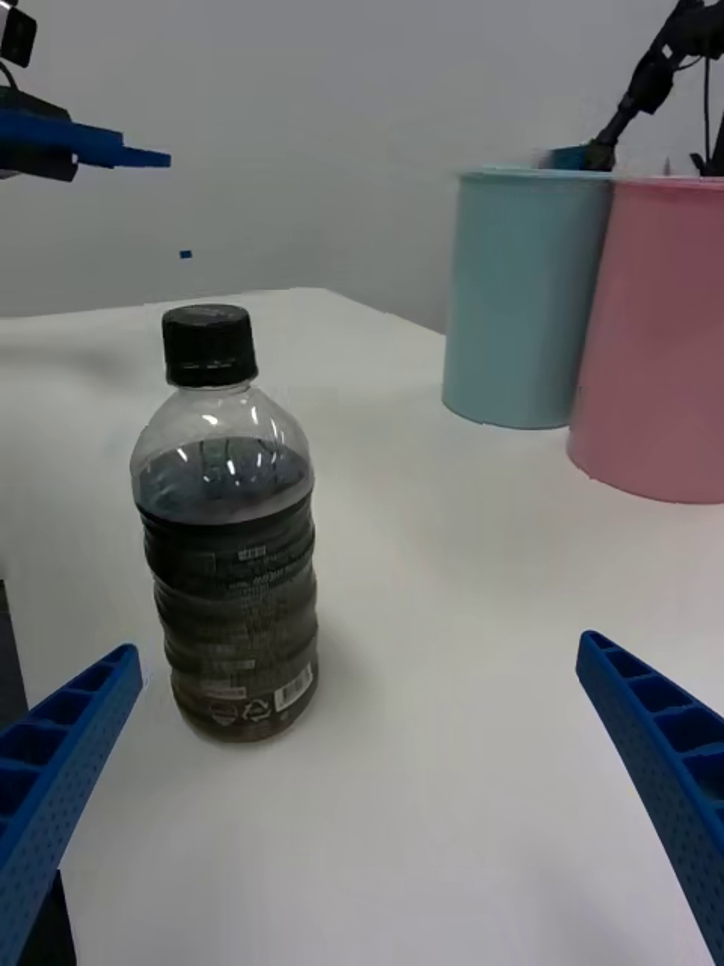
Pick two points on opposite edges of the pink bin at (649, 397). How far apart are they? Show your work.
Physical size ≈ 22.5 cm
Edges: (646, 180), (646, 495)
Size in pixels = 495 - 180 = 315 px
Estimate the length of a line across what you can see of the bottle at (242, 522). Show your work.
Physical size ≈ 6.3 cm
Edges: (143, 525), (311, 520)
Size in pixels = √((311 - 143)² + (525 - 520)²) = 168 px
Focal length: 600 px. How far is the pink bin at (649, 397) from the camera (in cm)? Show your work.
Depth = focal length · physical size / size in pixels = 600 · 22.5 / 315 = 42.9 cm
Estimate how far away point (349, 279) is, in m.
1.758
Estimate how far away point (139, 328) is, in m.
0.848
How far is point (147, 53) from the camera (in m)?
1.259
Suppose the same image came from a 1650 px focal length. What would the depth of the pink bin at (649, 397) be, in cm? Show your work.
Depth = focal length · physical size / size in pixels = 1650 · 22.5 / 315 = 117.9 cm
